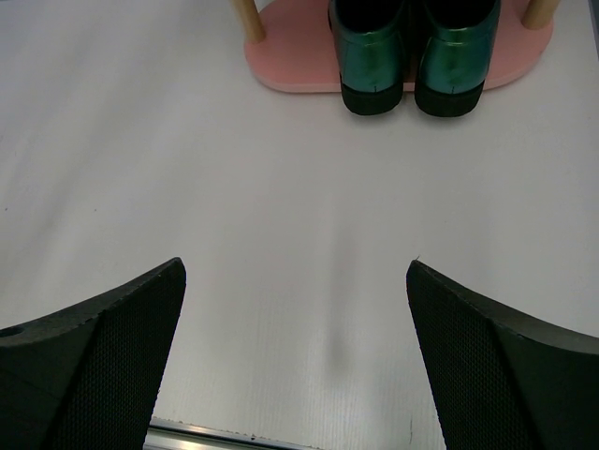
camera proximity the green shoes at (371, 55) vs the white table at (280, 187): the green shoes
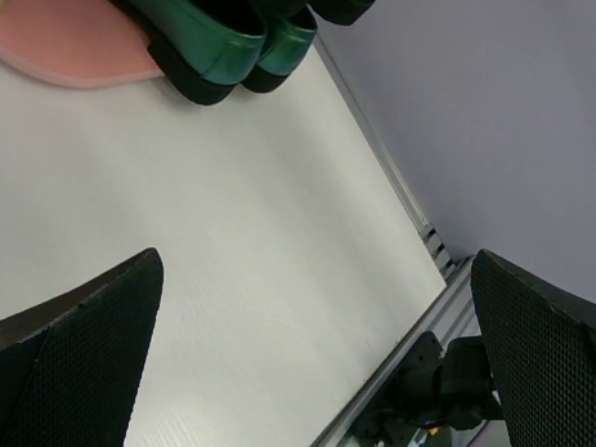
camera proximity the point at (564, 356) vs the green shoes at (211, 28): the point at (564, 356)
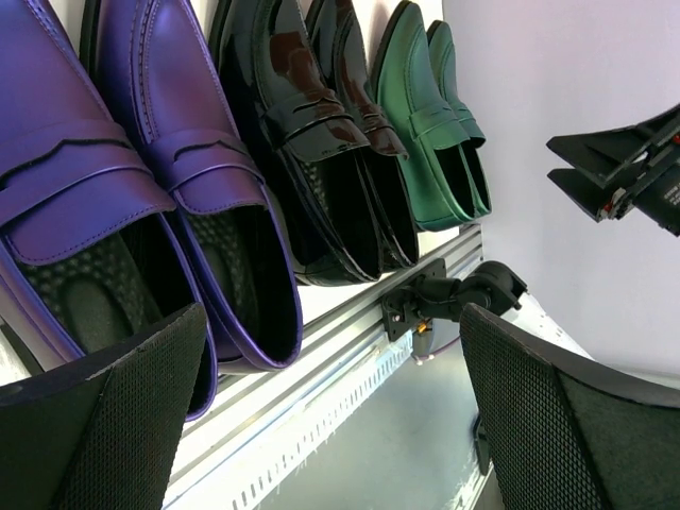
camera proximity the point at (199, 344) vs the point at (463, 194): the point at (199, 344)
